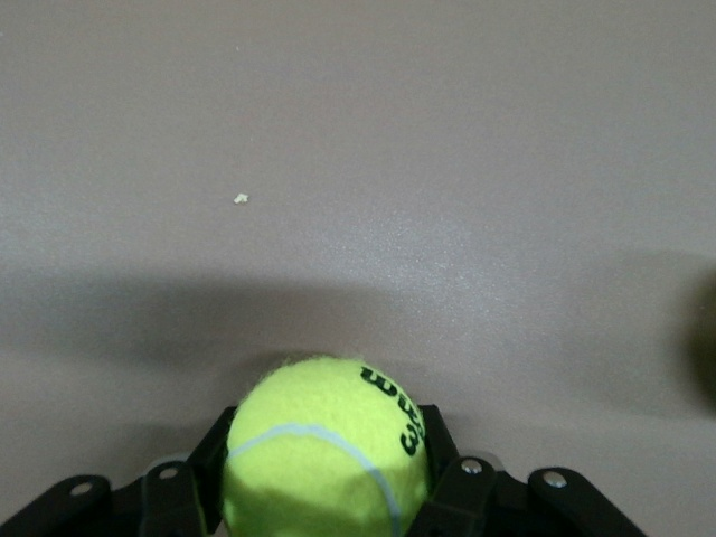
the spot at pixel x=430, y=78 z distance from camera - 17.9 cm
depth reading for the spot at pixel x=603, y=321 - 17.5 cm
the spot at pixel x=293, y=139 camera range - 17.3 cm
